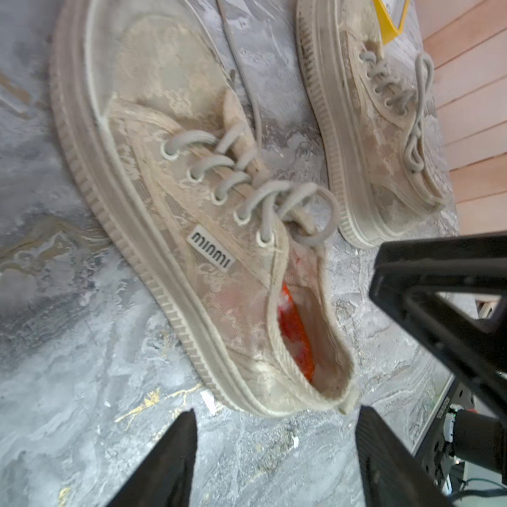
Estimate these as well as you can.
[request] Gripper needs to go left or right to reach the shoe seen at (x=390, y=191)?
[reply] right
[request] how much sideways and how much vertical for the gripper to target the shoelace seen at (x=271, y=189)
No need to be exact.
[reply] 0 inches to the left, 2 inches up
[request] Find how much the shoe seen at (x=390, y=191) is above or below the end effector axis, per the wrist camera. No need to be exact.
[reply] 1 inch up
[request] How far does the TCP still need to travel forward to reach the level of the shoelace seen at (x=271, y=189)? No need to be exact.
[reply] 3 inches
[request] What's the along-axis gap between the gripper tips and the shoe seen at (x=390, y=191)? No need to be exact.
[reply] 7 inches
